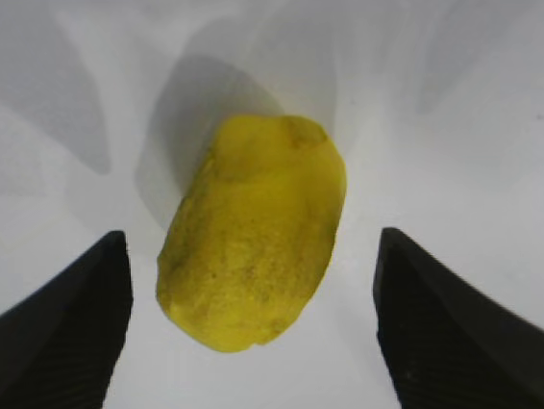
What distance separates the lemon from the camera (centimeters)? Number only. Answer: 11.5
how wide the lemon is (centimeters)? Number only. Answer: 4.4
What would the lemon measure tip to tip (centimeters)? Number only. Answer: 6.8
